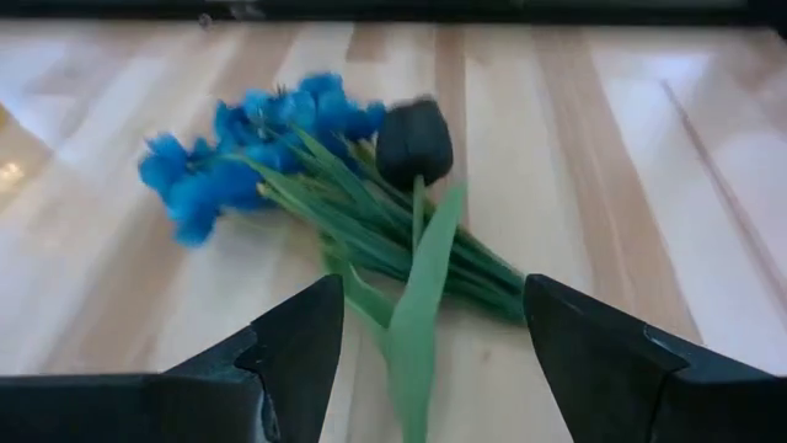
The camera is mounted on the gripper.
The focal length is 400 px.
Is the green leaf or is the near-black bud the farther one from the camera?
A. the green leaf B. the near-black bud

B.

